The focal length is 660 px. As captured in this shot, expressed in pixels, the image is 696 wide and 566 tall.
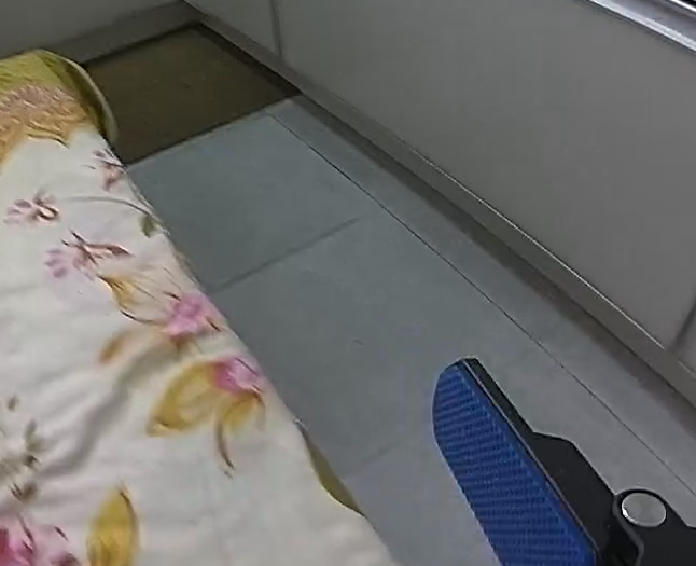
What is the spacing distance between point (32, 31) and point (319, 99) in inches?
22.52

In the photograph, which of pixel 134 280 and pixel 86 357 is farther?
pixel 134 280

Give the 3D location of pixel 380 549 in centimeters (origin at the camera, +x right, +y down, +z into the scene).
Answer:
(2.0, 11.8, 28.1)

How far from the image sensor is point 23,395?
0.333 m

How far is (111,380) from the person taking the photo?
0.339m

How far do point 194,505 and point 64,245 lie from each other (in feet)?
0.708

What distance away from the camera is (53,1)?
3.510ft

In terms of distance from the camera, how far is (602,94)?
1.799ft

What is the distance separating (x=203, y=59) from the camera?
121.1cm

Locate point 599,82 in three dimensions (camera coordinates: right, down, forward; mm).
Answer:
(232, -164, 544)

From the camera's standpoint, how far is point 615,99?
53.8cm

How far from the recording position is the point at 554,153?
63.8cm

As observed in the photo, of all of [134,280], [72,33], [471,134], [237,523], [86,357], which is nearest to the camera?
[237,523]

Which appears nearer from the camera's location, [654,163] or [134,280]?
[134,280]

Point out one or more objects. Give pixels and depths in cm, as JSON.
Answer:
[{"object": "cloth-covered table", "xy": [74, 360], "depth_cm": 34.9}]

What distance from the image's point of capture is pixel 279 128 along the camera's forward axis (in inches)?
41.23

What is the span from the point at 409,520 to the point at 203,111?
76.9cm

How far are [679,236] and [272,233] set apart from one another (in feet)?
1.732
